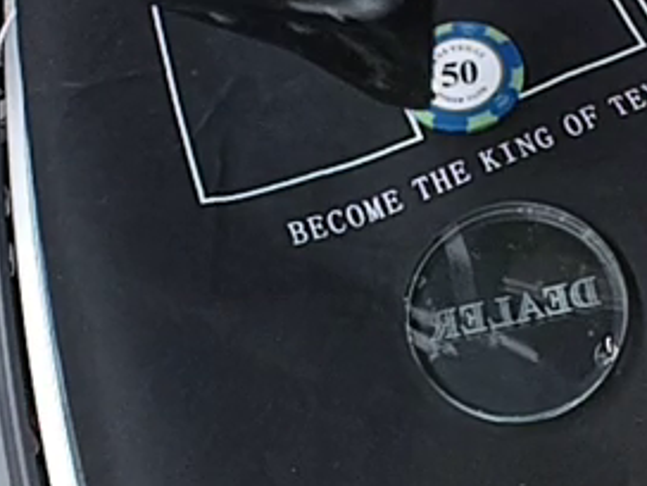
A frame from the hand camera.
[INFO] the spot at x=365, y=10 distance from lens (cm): 13.3
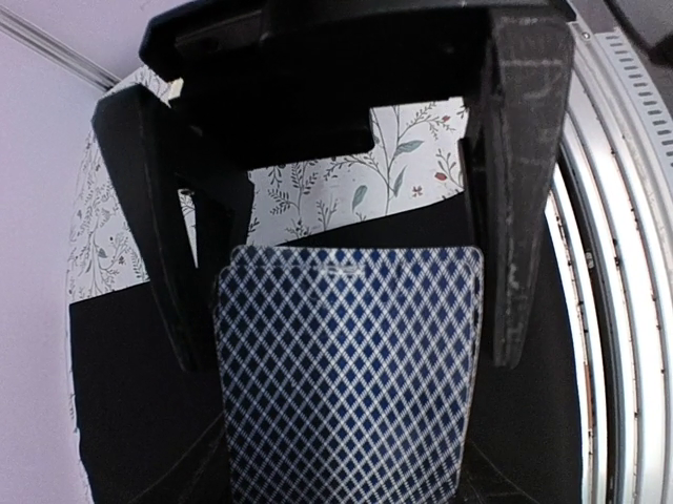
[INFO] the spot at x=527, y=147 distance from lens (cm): 6.2
